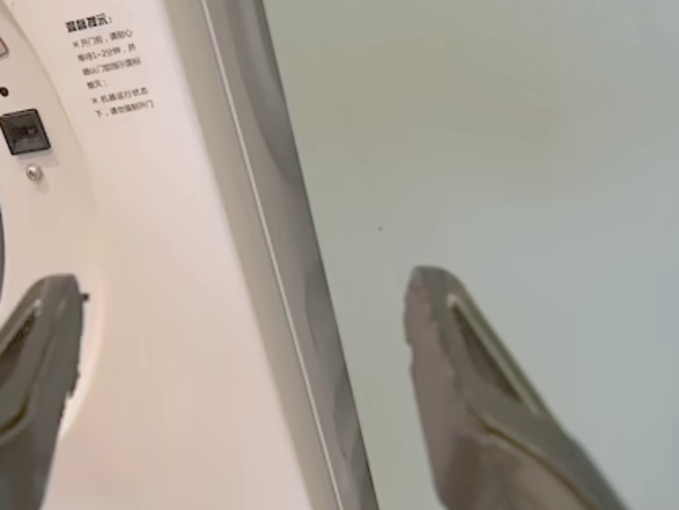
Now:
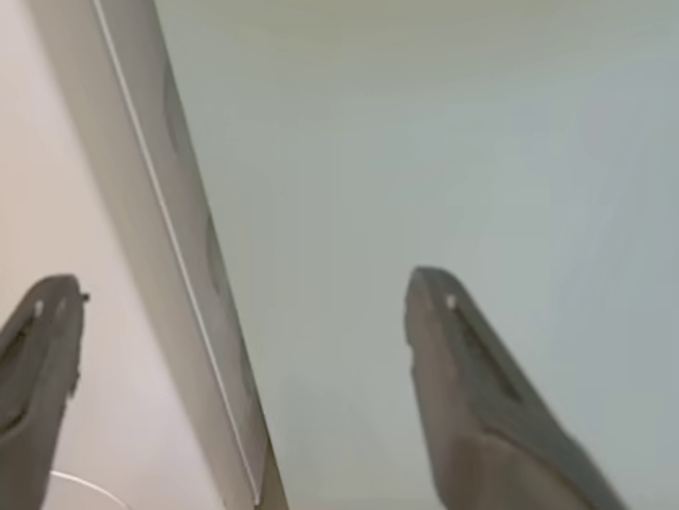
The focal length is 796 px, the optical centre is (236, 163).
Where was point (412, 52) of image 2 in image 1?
[488, 273]
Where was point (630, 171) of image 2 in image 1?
[652, 351]
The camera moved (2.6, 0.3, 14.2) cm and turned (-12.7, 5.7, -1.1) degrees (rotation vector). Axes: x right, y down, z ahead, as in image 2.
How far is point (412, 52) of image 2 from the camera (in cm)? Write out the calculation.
Match in image 1: (488, 273)
Lens distortion: small
Without the rotation = (488, 273) rotated by (12.7, -5.7, 1.1) degrees = (401, 99)
Shift in y = 99 - 52 = 47 px
Pixels from centre = 99 - 163 = -64 px
Depth = (focal length * move down - pixels from centre * move ahead) / shift = (796 * 0.3 - (-64) * 14.2) / 47 = (238.8 - (-908.8)) / 47 = 1147.6 / 47 = 24.4 cm
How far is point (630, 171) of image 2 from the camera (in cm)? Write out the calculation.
Match in image 1: (652, 351)
Lens distortion: small
Without the rotation = (652, 351) rotated by (12.7, -5.7, 1.1) degrees = (544, 173)
Shift in x = 544 - 630 = -86 px
Pixels from centre = 544 - 236 = 308 px
Depth = (focal length * move right - pixels from centre * move ahead) / shift = (796 * 2.6 - 308 * 14.2) / (-86) = (2069.6 - 4373.6) / (-86) = -2304 / (-86) = 26.8 cm
